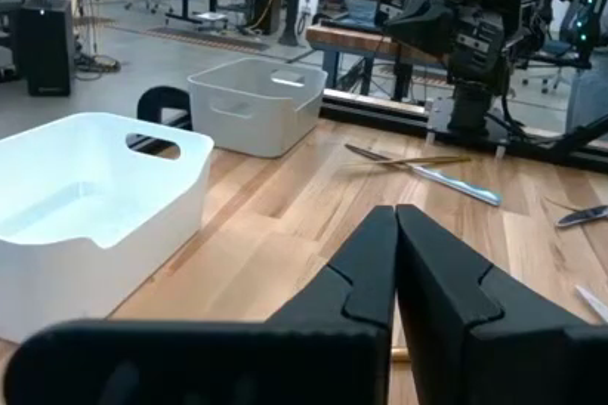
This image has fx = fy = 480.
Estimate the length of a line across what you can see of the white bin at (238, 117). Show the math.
Actual size ≈ 17.8 cm
Edges: (191, 96), (317, 117)
Size in the image = √((317 − 191)² + (117 − 96)²) = 128 px
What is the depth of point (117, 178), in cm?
45.7
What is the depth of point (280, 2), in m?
5.111
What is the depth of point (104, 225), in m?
0.415
